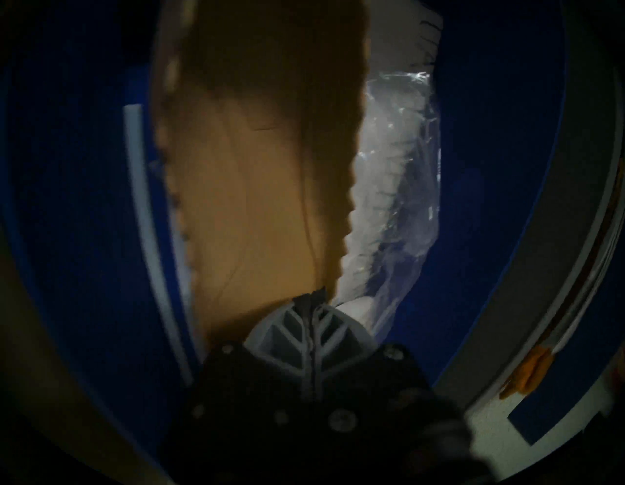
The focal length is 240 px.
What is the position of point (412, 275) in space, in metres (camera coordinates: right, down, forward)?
(0.063, 0.023, 0.140)

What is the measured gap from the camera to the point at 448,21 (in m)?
0.092

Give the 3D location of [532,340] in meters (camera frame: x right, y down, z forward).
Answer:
(0.127, 0.059, 0.109)

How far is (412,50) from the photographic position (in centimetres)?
11.0

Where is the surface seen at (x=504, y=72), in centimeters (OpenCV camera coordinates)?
(8.1, -6.8, 7.7)

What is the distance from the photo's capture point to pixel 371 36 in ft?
0.331

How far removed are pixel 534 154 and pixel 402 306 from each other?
112mm

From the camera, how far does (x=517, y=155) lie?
81 mm

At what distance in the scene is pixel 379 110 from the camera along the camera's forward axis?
0.115 metres

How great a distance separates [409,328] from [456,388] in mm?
56

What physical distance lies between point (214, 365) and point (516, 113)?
144mm

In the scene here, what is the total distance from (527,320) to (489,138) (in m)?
0.093

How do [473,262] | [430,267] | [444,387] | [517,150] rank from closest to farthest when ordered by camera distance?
[517,150] < [473,262] < [430,267] < [444,387]

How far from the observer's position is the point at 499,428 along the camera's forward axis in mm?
194

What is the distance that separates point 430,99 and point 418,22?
0.044 meters

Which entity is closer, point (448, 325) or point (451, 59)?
point (451, 59)

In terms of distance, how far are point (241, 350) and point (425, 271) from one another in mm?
107

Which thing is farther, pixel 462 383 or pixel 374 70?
pixel 462 383

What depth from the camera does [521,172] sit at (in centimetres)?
8.1

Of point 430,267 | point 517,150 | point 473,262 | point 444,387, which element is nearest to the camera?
point 517,150

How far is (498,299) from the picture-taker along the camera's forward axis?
0.116 m

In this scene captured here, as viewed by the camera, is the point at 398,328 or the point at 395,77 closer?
the point at 395,77

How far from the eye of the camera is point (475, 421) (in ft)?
0.686
